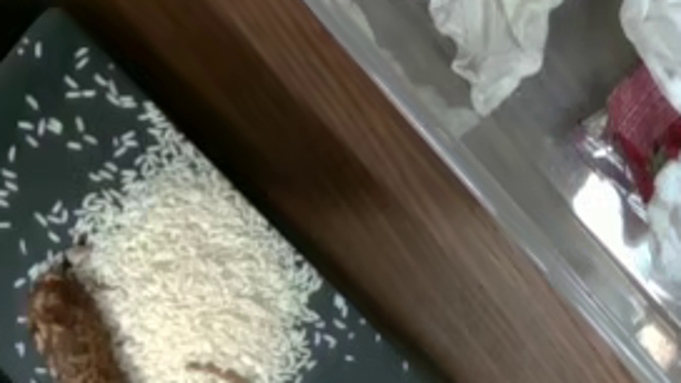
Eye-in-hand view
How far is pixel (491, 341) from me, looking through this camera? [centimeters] 33.4
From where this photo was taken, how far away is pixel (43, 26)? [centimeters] 34.6
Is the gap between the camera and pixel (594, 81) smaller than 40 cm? Yes
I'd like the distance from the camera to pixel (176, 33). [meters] 0.340
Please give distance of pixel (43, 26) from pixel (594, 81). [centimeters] 22.2
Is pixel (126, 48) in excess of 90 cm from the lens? No
